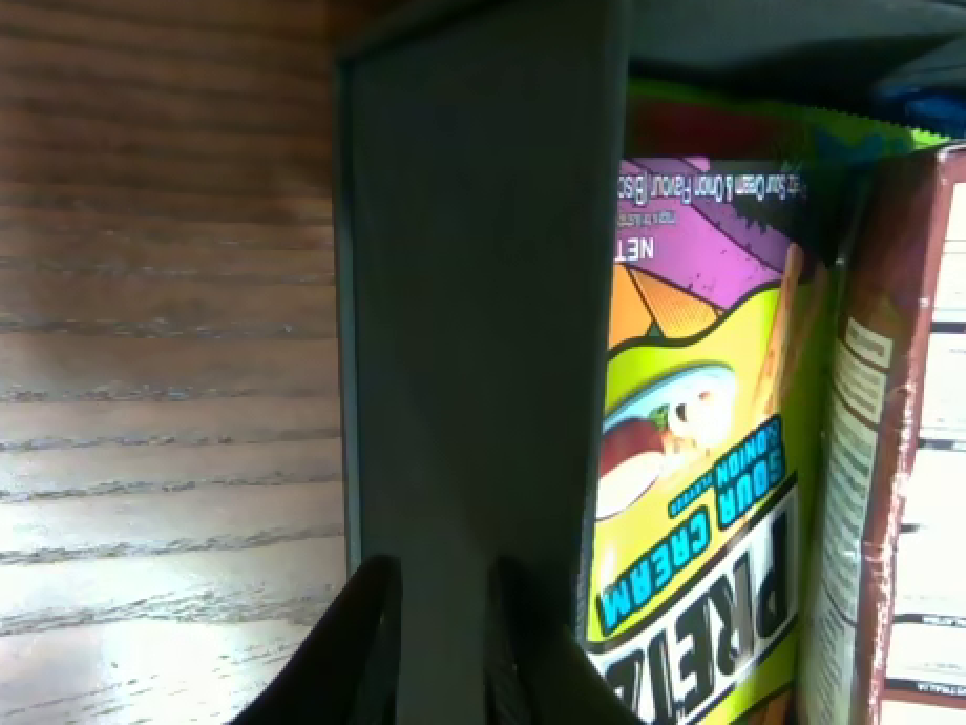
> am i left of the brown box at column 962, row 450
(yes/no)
yes
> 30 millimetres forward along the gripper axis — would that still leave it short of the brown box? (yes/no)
yes
